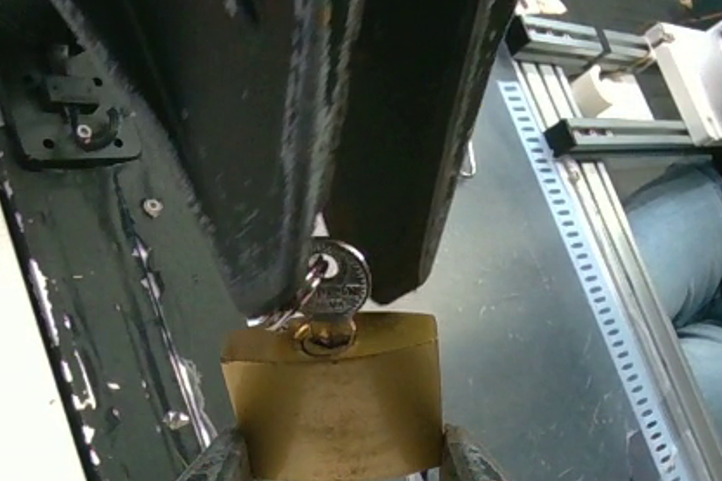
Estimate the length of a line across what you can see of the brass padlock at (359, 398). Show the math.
True size ≈ 3.6 cm
Endpoints: (234, 406), (440, 393)
Size in pixels = sqrt((440 - 234)^2 + (406 - 393)^2) = 206 px
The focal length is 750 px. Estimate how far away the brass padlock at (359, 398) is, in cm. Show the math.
Distance from the camera = focal length * true size / size in pixels = 750 * 3.6 / 206 = 13.1 cm
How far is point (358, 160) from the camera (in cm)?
12.5
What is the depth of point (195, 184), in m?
0.107
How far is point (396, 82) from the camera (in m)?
0.118
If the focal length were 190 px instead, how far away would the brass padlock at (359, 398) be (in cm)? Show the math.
Distance from the camera = focal length * true size / size in pixels = 190 * 3.6 / 206 = 3.3 cm
